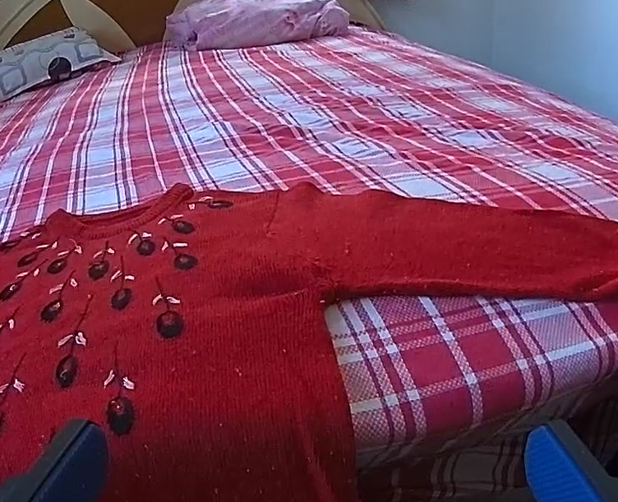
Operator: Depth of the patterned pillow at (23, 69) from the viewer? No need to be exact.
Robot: approx. 137 cm
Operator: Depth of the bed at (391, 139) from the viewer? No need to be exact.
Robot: approx. 67 cm
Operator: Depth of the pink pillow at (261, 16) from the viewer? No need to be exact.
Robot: approx. 152 cm
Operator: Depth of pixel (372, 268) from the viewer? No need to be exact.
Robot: approx. 39 cm
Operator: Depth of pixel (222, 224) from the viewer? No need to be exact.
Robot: approx. 47 cm
